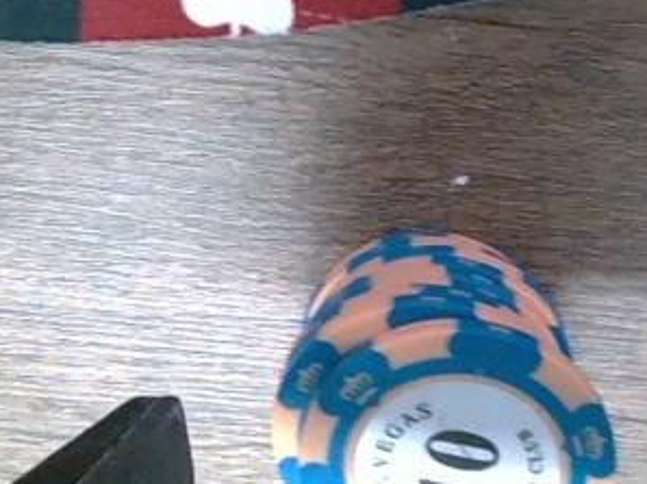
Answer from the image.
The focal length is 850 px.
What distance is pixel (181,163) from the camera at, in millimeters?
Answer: 131 mm
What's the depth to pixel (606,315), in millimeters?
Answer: 130 mm
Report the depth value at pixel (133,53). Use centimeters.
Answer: 12.5 cm
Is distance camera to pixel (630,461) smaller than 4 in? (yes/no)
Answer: no
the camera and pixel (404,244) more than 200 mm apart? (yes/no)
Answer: no
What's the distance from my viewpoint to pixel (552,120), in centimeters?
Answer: 11.9 cm
